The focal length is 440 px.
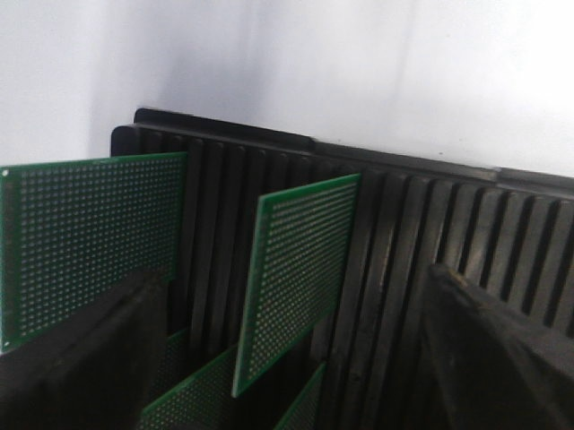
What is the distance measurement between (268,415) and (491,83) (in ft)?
0.605

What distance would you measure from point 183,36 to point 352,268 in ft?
0.469

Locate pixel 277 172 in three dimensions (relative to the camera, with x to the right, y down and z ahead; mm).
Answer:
(-4, -10, 188)

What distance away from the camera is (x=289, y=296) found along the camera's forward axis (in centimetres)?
14.7

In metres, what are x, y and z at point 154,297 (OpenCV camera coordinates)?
(-0.031, 0.024, 0.103)

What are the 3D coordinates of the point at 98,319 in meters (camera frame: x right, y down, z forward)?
(-0.035, 0.023, 0.082)

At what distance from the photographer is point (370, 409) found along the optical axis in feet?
0.649

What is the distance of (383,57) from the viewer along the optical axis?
0.691 feet

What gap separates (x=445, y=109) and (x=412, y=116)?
15mm

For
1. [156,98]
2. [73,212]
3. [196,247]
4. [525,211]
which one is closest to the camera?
[73,212]

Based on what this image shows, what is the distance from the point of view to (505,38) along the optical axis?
7.93 inches

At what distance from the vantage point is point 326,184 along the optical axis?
0.498 ft

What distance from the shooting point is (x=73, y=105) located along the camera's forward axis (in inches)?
9.36

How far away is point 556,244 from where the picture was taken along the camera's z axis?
17.3 centimetres

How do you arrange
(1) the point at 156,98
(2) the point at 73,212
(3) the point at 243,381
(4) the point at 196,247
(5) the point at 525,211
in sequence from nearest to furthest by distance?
(3) the point at 243,381 → (2) the point at 73,212 → (5) the point at 525,211 → (4) the point at 196,247 → (1) the point at 156,98

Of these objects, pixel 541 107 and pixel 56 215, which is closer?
pixel 56 215

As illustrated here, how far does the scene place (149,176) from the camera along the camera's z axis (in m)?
0.176

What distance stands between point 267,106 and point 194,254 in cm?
8.2

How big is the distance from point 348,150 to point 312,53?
5.3 centimetres

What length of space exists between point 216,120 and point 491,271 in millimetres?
144

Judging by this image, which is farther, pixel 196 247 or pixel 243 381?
pixel 196 247

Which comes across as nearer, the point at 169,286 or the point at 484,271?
the point at 484,271

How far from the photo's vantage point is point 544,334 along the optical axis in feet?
0.248
